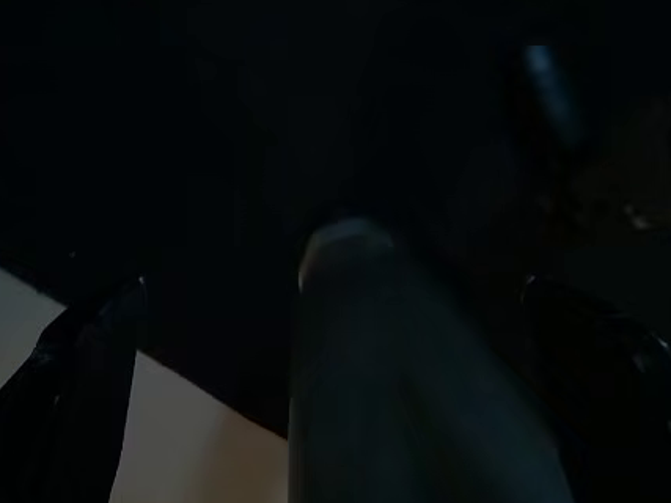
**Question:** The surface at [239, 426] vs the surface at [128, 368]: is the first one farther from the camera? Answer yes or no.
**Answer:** yes

